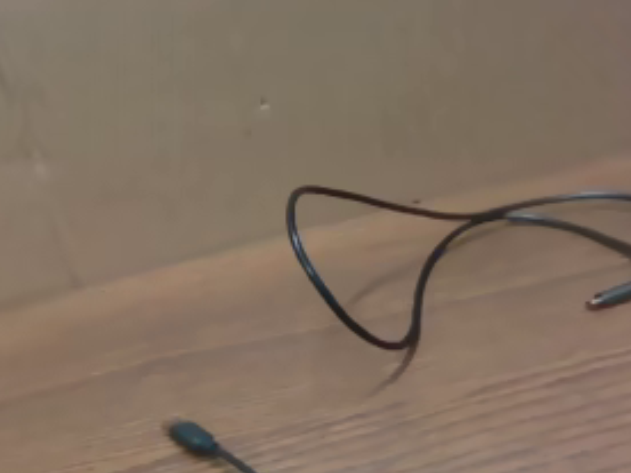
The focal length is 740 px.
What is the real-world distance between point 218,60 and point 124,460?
0.320 m

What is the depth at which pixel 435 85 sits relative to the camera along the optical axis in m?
0.608

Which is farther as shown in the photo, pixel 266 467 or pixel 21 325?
pixel 21 325

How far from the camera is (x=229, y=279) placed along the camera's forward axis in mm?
582

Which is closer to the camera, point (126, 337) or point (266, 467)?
point (266, 467)

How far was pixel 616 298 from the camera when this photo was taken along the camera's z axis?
0.444 m

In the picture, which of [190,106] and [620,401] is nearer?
[620,401]

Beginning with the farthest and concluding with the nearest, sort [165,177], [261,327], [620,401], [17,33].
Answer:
[165,177] → [17,33] → [261,327] → [620,401]

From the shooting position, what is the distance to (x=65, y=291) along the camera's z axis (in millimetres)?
628

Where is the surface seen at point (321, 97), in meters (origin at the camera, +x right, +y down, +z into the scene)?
(0.002, -0.110, 0.601)

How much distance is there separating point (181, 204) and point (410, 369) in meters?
0.275

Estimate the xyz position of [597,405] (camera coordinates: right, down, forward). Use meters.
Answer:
(0.132, 0.081, 0.371)

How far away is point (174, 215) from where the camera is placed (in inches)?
24.60

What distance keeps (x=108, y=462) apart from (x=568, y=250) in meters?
0.322

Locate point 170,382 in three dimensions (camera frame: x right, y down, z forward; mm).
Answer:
(-93, 94, 465)

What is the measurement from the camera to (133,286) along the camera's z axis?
1.999 ft

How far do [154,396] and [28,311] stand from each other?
216mm

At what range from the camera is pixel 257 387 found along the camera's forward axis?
0.440m

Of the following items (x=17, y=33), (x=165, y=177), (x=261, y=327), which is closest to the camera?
(x=261, y=327)

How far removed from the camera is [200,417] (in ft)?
1.396

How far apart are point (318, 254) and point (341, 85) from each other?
135mm

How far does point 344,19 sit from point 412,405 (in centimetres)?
31.4

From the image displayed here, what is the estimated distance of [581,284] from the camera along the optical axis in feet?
1.543
